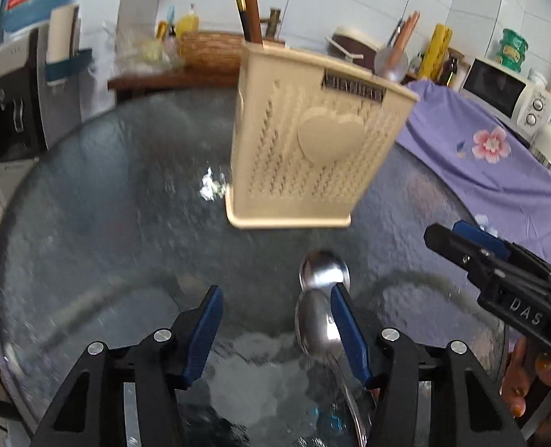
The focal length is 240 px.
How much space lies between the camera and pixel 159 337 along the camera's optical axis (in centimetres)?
7.2

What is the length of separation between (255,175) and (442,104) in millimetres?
1038

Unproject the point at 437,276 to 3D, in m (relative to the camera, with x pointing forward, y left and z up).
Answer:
(0.239, -0.194, -0.064)

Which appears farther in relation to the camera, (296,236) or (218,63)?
(218,63)

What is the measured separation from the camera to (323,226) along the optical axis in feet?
0.830

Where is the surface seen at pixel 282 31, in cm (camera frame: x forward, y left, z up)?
(88.0, -2.7, 90.3)

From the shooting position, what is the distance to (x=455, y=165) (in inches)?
24.61

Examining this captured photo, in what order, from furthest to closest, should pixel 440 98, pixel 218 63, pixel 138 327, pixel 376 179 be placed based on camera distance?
1. pixel 440 98
2. pixel 218 63
3. pixel 376 179
4. pixel 138 327

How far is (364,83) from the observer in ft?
0.465

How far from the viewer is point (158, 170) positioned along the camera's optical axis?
0.266 m

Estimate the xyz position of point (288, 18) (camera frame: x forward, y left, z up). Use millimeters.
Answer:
(830, -56, 958)

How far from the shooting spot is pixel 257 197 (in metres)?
0.209

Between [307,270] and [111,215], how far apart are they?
0.639 ft

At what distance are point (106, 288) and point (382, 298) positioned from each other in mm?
239

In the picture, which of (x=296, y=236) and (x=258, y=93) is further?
(x=296, y=236)

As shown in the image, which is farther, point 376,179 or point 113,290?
point 376,179

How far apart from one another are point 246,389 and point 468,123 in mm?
1068

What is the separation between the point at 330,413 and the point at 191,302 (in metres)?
0.129

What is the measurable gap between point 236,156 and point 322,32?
3.784 feet

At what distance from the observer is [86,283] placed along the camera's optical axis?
148 mm

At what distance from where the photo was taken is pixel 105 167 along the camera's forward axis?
0.250 meters

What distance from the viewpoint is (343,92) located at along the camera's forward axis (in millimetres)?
146

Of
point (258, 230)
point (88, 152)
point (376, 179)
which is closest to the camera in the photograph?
point (258, 230)
